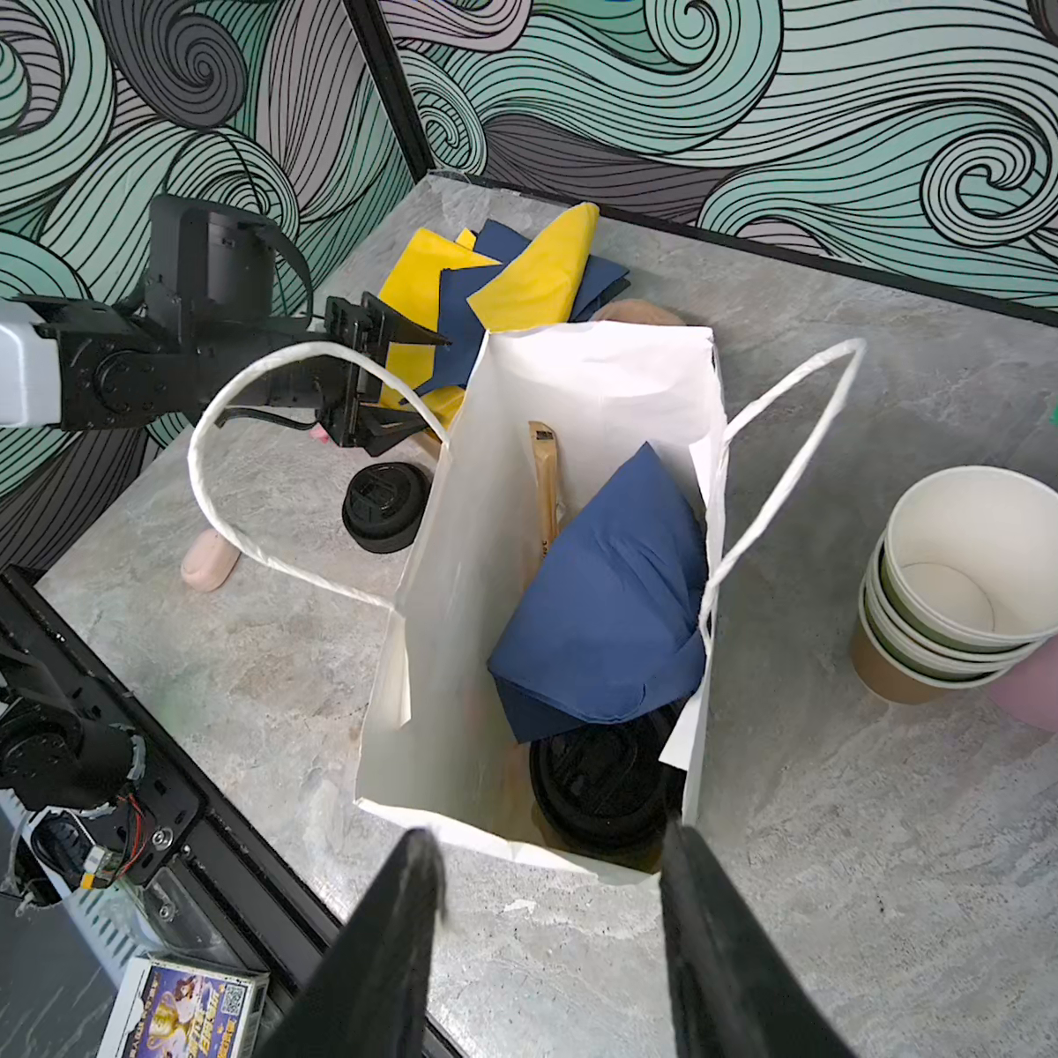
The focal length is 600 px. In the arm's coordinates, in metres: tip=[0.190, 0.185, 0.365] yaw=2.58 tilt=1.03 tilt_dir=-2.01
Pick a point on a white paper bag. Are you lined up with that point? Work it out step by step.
White paper bag: at (622, 383)
Where the gripper would land, going straight down: (647, 898)
Gap right in the picture ≈ 0.020 m (measured in the arm's xy plane; from this camera angle, the point appears left of the landing spot)
Gap up in the picture ≈ 0.210 m
Picture right, in the arm's axes = (cos(yaw), sin(yaw)) = (cos(2.58), sin(2.58)) = (-0.846, 0.533)
Picture up, in the arm's axes = (-sin(yaw), cos(yaw)) = (-0.533, -0.846)
Move = gap right · picture right + gap up · picture up = 0.020 · (-0.846, 0.533) + 0.210 · (-0.533, -0.846) = (-0.129, -0.167) m
New position = tip + move = (0.190, 0.185) + (-0.129, -0.167) = (0.061, 0.018) m
Distance to move = √((-0.129)² + (-0.167)²) = 0.211 m
Lined up (within 0.02 m)? 0.211 ≥ 0.02, so no
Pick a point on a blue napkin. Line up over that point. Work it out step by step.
Blue napkin: at (599, 655)
Where the gripper would land, going straight down: (647, 898)
Gap right in the picture ≈ -0.002 m
Gap up in the picture ≈ 0.086 m
Picture right, in the arm's axes = (cos(yaw), sin(yaw)) = (cos(2.58), sin(2.58)) = (-0.846, 0.533)
Picture up, in the arm's axes = (-sin(yaw), cos(yaw)) = (-0.533, -0.846)
Move = gap right · picture right + gap up · picture up = -0.002 · (-0.846, 0.533) + 0.086 · (-0.533, -0.846) = (-0.044, -0.074) m
New position = tip + move = (0.190, 0.185) + (-0.044, -0.074) = (0.146, 0.111) m
Distance to move = √((-0.044)² + (-0.074)²) = 0.086 m
Lined up before moving (within 0.02 m)? 0.086 ≥ 0.02, so no
